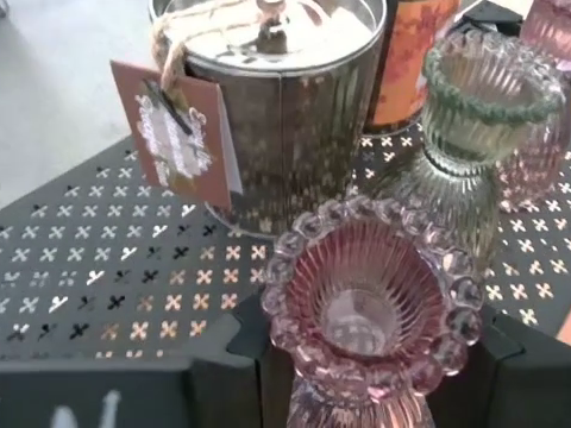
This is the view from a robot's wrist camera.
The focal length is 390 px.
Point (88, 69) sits 189.5 centimeters from the camera.
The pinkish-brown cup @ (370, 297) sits 8.7 centimeters from the camera.
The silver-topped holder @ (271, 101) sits 11.2 centimeters from the camera.
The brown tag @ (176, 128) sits 12.3 centimeters from the camera.
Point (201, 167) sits 13.2 centimeters from the camera.
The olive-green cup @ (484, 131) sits 10.7 centimeters from the camera.
